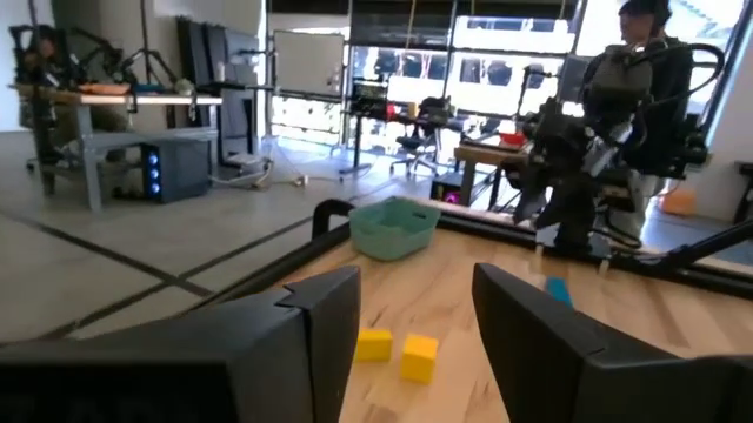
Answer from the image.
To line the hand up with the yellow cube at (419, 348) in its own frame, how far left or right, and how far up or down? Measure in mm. The alignment correction needed for the yellow cube at (419, 348) in the tool frame is 25 millimeters to the right and 181 millimeters down.
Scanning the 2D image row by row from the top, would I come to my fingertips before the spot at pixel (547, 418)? Yes.
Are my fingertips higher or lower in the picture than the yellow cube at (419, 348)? The fingertips are higher in the picture.
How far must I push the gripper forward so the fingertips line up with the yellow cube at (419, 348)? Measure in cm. 19.4 centimeters more.
